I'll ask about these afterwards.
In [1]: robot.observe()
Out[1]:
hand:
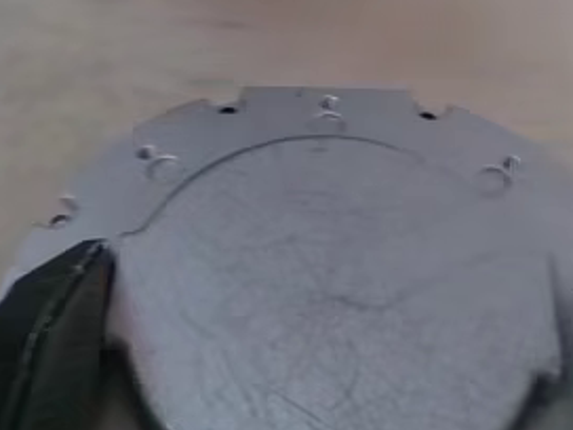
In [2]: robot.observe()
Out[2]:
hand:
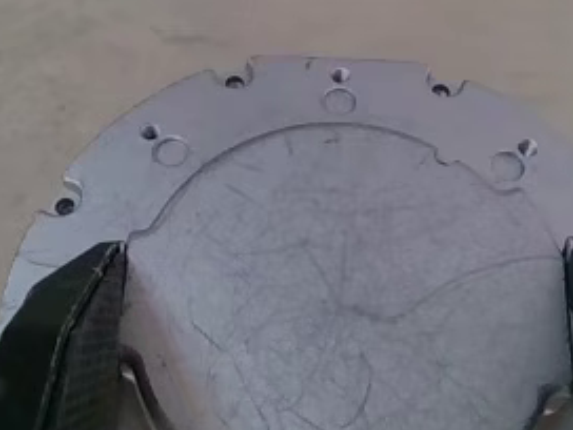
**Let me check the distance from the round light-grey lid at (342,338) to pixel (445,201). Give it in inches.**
0.9 inches

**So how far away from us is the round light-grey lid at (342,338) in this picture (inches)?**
4.0 inches

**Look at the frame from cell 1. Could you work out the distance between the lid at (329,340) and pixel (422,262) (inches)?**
0.6 inches

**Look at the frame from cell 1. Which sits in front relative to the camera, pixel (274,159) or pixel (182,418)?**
Pixel (182,418)

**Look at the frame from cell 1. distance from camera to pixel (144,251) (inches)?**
4.1 inches

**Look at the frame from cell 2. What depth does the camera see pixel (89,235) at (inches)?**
4.3 inches

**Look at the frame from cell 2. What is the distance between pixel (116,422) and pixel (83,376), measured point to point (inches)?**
0.6 inches

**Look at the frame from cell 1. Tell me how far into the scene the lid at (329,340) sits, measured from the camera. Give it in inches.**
3.8 inches

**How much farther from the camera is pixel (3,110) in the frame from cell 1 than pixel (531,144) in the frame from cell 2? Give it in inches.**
2.6 inches

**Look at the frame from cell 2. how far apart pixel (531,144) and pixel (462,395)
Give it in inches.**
1.5 inches

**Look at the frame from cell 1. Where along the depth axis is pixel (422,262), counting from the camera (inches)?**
4.0 inches

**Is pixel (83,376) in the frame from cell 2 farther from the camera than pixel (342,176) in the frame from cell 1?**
No

